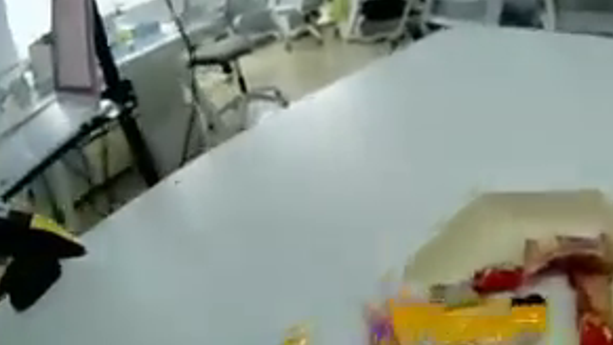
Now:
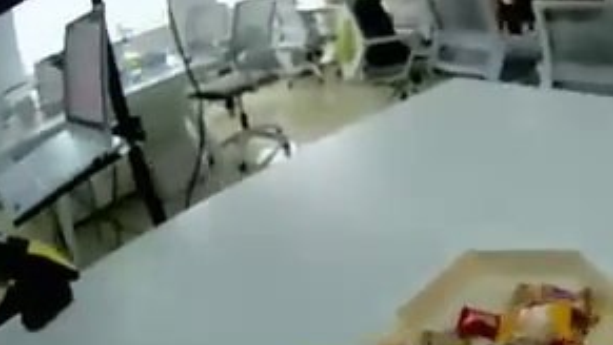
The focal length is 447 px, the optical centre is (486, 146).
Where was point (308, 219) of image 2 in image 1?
[306, 170]
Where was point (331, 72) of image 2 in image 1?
[330, 33]
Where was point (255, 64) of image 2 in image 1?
[252, 26]
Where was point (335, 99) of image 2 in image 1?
[335, 60]
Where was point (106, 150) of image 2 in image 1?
[95, 113]
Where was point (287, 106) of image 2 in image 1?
[286, 68]
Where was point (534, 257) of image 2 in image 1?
[551, 198]
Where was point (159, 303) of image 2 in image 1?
[148, 270]
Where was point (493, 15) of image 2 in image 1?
out of view
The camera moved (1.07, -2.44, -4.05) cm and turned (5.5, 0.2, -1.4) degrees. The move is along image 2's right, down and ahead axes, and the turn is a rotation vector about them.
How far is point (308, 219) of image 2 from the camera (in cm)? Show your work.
Match in image 1: (306, 170)
Lens distortion: too large to triangulate
Depth by eye ≈ 57.0 cm
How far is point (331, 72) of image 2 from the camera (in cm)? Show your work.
Match in image 1: (330, 33)
Lens distortion: too large to triangulate
Depth by eye ≈ 438.3 cm
